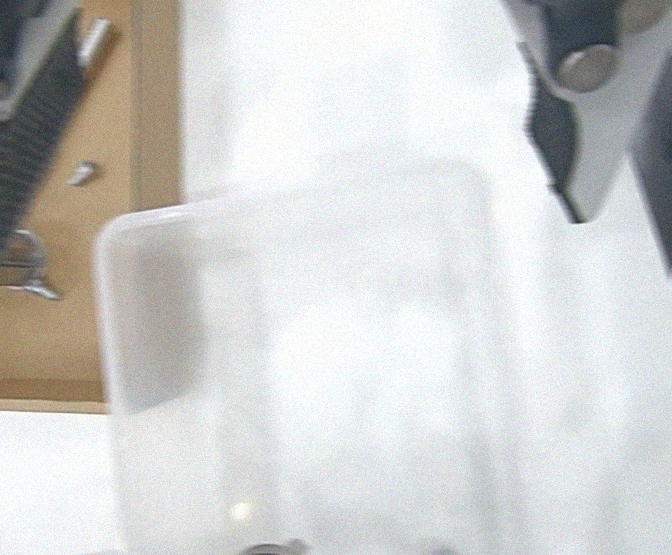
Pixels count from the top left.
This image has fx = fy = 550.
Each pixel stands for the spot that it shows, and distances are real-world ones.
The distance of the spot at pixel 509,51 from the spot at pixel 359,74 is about 3.5in.
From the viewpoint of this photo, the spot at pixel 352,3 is 14.3in away.
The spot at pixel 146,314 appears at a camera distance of 11.6in.
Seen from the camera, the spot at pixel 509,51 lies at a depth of 13.5in.
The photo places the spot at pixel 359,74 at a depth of 14.1in.
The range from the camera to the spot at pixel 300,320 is 13.8in.
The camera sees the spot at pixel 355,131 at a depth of 13.9in.
